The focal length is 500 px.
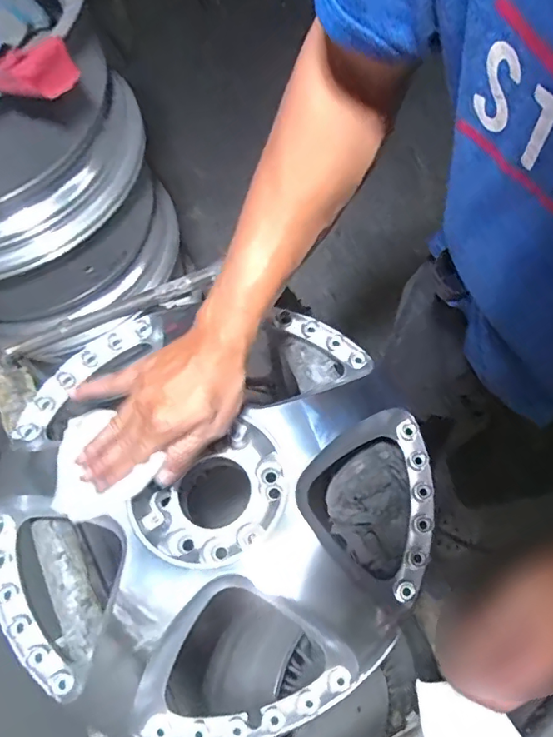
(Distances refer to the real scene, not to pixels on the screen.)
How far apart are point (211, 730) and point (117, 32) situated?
1757mm

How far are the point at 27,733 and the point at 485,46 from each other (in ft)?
2.896

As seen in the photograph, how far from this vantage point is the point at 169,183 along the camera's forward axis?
146.6cm

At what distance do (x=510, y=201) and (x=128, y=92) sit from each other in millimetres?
701

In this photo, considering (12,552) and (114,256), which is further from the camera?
(114,256)

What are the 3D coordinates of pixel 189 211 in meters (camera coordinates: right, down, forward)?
(-0.223, -0.418, 1.447)

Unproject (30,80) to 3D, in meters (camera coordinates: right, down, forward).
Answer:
(-0.250, -0.295, 0.584)

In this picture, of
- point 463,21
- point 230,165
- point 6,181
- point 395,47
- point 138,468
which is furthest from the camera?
point 230,165

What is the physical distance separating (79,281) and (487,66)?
71.5cm

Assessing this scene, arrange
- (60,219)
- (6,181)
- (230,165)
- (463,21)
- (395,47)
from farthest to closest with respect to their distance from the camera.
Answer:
(230,165)
(60,219)
(6,181)
(395,47)
(463,21)

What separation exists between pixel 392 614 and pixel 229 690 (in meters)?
0.478

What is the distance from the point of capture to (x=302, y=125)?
37.8cm

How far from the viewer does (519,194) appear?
0.282 metres

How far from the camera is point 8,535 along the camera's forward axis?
48.6cm

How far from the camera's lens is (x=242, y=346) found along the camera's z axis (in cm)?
41.8

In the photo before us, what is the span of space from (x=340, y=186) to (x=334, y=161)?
2.0 centimetres

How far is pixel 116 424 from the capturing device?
0.454 meters

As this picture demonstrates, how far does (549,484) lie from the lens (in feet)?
3.245

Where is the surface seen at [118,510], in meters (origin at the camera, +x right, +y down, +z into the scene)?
(-0.132, 0.125, 0.439)

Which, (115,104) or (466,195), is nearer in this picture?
(466,195)

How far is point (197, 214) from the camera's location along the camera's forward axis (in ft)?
4.761

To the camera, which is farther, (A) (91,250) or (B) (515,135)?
(A) (91,250)

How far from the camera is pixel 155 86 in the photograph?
1.573 m
